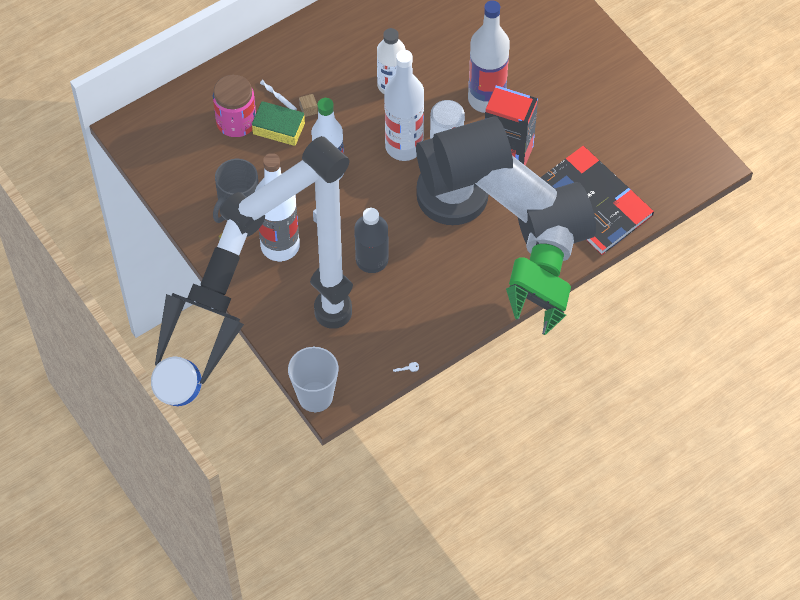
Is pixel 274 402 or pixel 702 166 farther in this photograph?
pixel 274 402

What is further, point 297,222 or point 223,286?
point 297,222

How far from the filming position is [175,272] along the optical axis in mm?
4783

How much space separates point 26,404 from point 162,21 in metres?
1.144

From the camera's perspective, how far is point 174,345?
16.070ft

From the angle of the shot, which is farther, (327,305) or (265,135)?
(265,135)

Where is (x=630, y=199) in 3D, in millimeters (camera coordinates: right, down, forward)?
(452, -197, 4016)

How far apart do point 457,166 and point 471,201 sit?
30.6cm

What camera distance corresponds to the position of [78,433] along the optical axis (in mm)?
4786

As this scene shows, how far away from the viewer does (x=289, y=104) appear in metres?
4.135

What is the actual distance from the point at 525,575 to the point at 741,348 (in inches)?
30.91

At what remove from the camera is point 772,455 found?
15.604 ft

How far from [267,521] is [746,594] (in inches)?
43.03

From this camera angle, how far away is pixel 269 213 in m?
3.817

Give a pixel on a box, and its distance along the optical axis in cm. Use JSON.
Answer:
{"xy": [515, 119], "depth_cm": 392.9}

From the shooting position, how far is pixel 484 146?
12.141 ft

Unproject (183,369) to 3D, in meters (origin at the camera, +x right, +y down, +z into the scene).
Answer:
(-0.378, 0.121, 3.582)

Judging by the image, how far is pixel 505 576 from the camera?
15.131ft

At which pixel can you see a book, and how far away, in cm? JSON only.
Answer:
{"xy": [604, 196], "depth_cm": 402.0}
